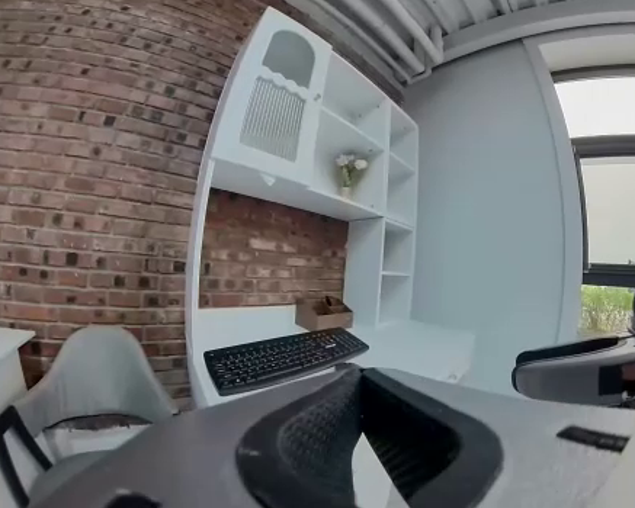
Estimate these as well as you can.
the surface at column 323, row 67 distance from lens (cm): 70.4
the surface at column 458, row 169 distance from lens (cm): 112.5
the surface at column 475, row 199 distance from lens (cm): 102.5
the surface at column 494, row 386 distance from lens (cm): 80.0
the surface at column 534, row 195 distance from lens (cm): 79.0
